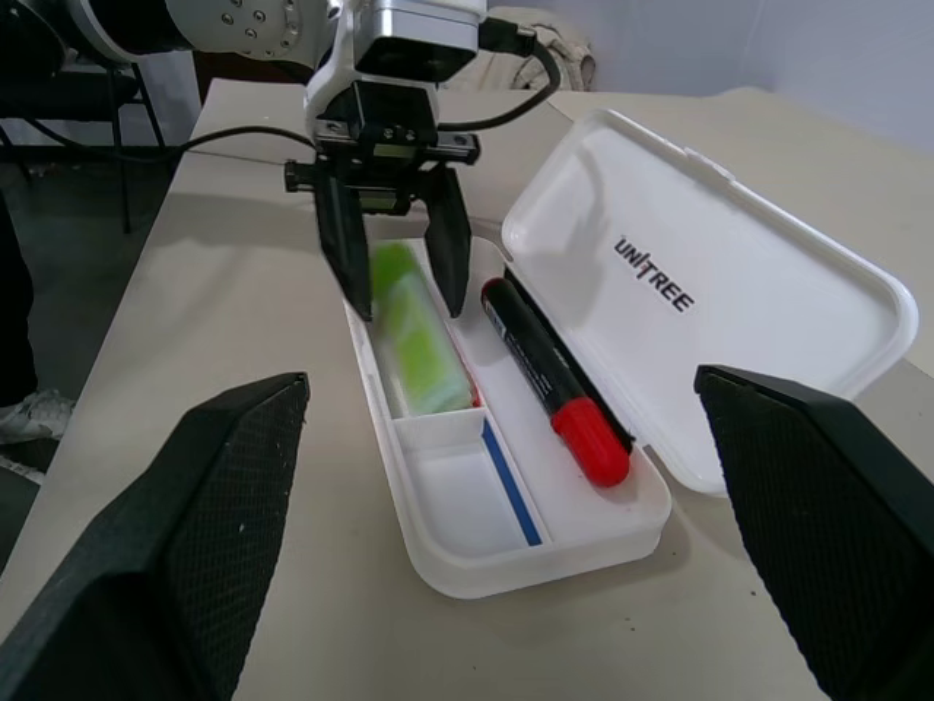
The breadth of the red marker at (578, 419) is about 0.016 meters.
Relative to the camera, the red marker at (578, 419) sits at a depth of 0.210 meters.
